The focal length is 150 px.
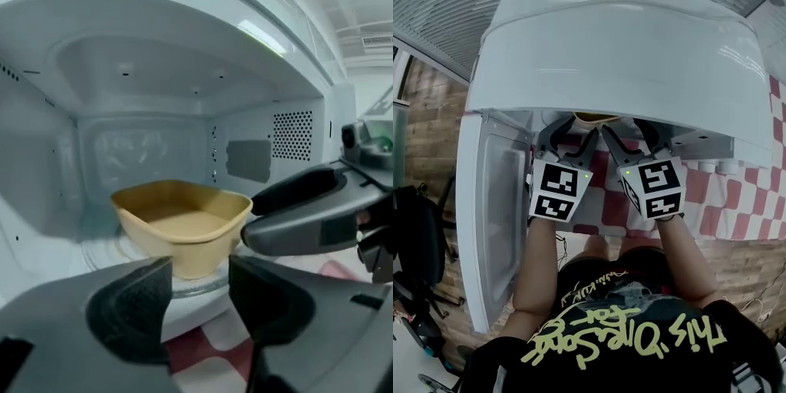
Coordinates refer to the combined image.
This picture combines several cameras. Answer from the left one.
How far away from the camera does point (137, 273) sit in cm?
6.3

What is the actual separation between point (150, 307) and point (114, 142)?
0.28 meters

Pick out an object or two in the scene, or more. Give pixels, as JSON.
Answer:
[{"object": "glass turntable", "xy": [104, 252]}]

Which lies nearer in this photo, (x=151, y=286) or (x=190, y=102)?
(x=151, y=286)

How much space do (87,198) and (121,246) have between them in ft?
0.48

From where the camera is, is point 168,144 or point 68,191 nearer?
point 68,191

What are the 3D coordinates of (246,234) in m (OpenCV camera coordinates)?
(0.037, 0.029, 0.103)

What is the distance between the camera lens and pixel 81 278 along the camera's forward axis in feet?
0.16

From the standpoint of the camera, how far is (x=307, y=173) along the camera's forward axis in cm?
12.8

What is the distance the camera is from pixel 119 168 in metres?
0.27

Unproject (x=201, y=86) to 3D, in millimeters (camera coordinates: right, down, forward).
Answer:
(5, -151, 170)

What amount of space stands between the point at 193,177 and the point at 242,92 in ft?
0.75

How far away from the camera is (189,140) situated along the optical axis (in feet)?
1.07

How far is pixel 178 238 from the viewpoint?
96 mm

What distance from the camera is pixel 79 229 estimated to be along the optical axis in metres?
0.17

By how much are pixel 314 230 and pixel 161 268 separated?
91 millimetres

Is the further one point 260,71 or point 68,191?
point 68,191

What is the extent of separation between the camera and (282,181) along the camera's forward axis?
0.15m
